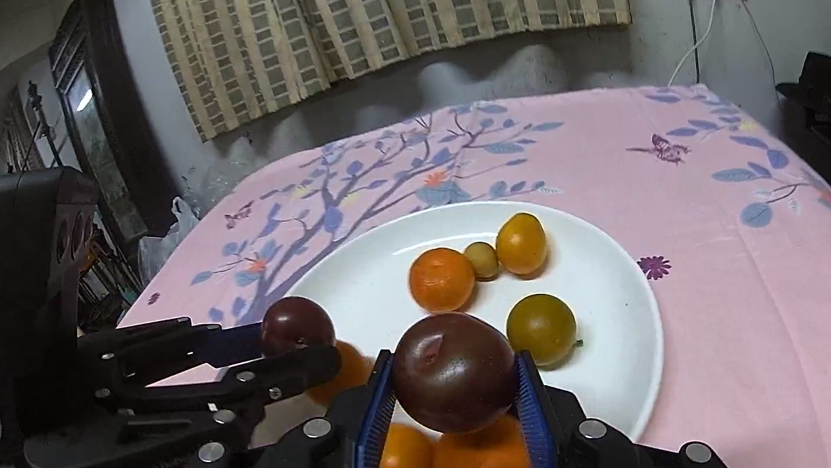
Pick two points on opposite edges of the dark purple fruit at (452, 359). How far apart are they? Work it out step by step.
Actual size ≈ 3.8 cm
Opposite edges: (445, 313), (463, 432)
Size in pixels = √((463 − 445)² + (432 − 313)²) = 120 px
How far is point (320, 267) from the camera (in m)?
0.284
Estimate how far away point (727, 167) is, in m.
0.277
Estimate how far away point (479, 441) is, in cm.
13.5
